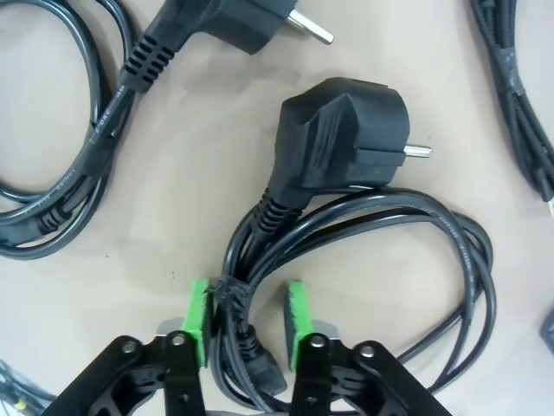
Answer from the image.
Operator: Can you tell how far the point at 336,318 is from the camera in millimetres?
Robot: 163 millimetres
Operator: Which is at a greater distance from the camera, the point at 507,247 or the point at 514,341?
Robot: The point at 514,341
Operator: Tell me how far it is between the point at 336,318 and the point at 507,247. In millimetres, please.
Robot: 108 millimetres
